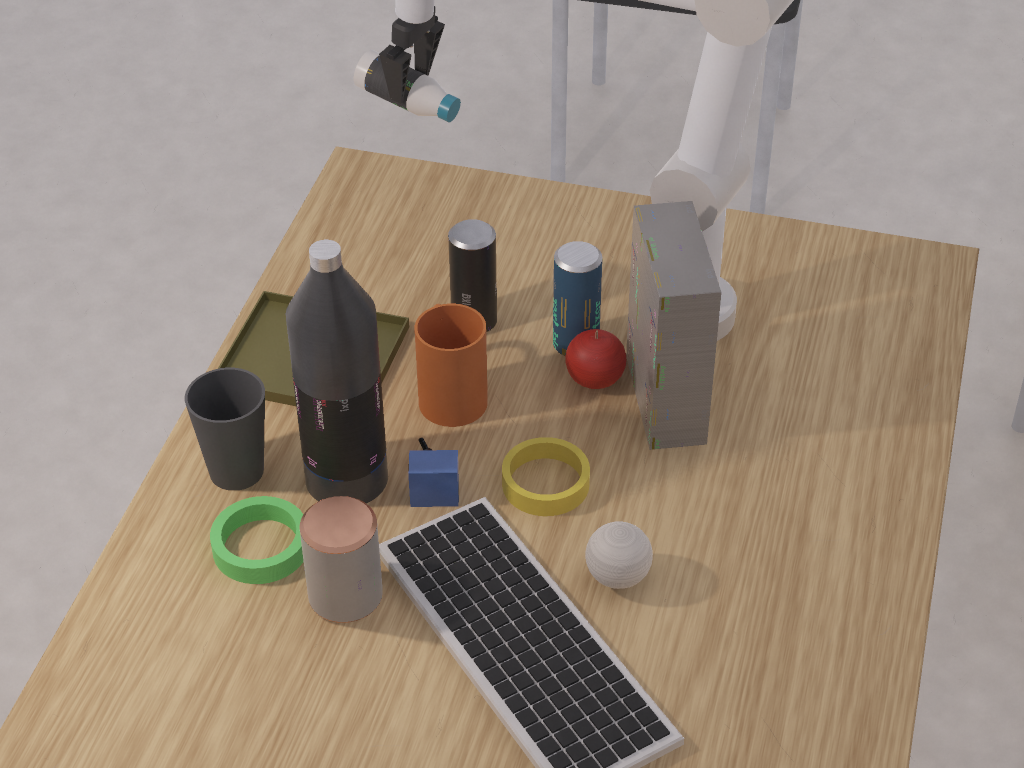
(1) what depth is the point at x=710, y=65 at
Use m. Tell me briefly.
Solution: Depth: 1.87 meters.
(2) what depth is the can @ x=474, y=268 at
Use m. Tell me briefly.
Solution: Depth: 2.04 meters.
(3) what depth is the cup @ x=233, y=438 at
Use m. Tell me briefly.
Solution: Depth: 1.88 meters.
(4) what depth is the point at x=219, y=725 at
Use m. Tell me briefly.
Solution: Depth: 1.72 meters.
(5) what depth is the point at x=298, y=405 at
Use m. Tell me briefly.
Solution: Depth: 1.85 meters.
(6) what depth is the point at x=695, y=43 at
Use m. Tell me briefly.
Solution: Depth: 3.88 meters.
